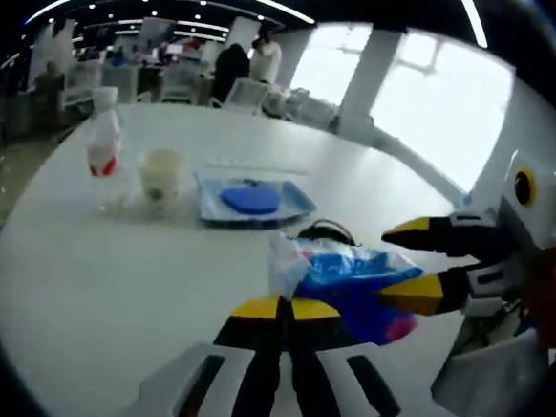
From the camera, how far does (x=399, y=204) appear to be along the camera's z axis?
25.76 inches

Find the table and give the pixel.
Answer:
[93,273]

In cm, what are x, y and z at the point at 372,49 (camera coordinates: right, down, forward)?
(141.8, -243.6, 212.4)

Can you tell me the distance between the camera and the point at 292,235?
326mm

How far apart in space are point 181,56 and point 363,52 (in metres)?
4.308

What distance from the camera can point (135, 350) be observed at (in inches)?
4.60

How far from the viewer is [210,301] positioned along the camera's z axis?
0.636 ft

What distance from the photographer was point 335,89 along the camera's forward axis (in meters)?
2.935

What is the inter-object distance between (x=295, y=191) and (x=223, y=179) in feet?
0.477

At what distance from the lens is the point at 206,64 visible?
13.387 feet

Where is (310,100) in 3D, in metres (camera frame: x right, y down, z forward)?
(0.444, -1.468, 2.469)

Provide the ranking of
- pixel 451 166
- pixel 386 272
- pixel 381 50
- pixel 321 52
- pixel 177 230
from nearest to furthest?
pixel 386 272 < pixel 177 230 < pixel 451 166 < pixel 381 50 < pixel 321 52

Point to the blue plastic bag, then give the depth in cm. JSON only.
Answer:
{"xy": [351, 282], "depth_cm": 11.2}

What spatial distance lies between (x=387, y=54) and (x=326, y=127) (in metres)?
1.582

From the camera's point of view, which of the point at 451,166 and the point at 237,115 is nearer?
the point at 237,115

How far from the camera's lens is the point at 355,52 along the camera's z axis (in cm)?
243.5

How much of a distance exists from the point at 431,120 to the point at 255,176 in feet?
7.831

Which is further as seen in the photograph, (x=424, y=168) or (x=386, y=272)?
(x=424, y=168)

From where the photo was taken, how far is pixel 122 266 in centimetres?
17.8
